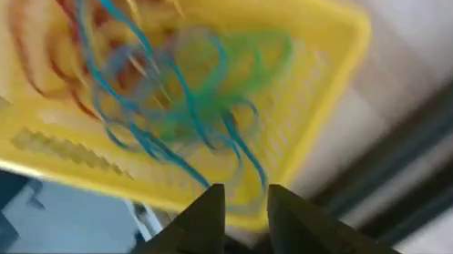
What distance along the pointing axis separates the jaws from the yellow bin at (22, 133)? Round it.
5 cm
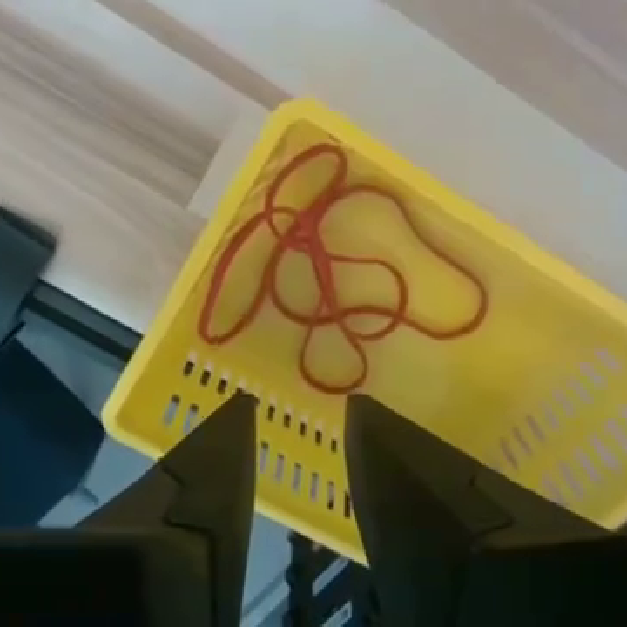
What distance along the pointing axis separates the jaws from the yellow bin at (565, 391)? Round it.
9 cm
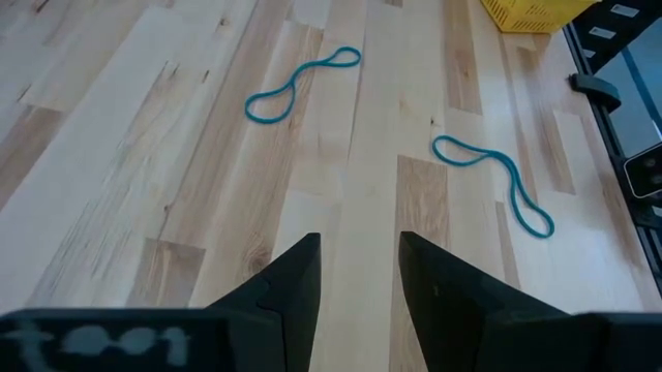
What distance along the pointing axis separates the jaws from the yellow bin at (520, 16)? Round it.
35 cm
